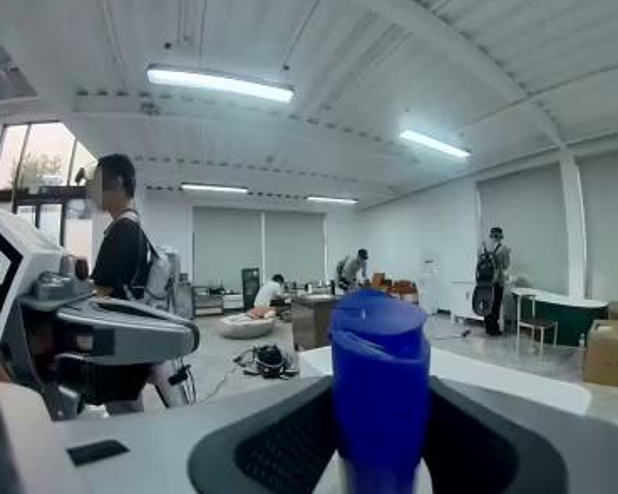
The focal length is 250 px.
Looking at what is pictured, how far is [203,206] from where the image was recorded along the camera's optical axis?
20.779ft

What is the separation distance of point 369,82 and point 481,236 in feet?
10.883

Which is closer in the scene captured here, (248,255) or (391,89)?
(391,89)

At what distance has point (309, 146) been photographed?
390.9 centimetres

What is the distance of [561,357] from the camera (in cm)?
170.3

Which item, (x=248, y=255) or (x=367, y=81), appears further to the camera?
(x=248, y=255)

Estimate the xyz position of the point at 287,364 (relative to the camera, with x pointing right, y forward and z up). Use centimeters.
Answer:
(-28.9, 276.0, -130.3)

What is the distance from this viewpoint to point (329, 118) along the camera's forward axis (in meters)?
3.042

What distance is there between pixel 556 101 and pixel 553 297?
2561mm

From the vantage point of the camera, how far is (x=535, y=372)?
1653 millimetres

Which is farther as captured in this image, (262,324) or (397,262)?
(397,262)

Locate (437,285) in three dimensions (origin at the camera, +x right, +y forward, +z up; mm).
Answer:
(2623, 4706, -808)

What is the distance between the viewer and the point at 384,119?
2.955 meters

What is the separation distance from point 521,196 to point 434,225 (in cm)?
194.3

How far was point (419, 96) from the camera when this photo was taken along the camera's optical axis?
2356 mm

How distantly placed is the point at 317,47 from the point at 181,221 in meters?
5.430

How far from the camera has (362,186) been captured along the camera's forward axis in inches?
219.18

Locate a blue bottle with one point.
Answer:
(381, 419)
